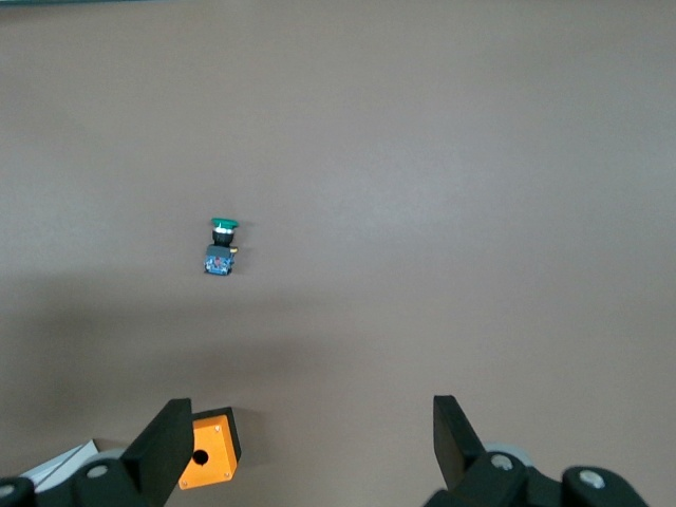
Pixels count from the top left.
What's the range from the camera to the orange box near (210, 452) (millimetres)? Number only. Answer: 548
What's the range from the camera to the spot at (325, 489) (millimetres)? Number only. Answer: 620
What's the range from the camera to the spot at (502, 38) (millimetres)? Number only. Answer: 596
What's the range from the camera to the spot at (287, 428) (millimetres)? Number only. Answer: 614
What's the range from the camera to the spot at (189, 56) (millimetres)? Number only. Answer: 587
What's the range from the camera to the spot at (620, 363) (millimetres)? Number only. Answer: 621
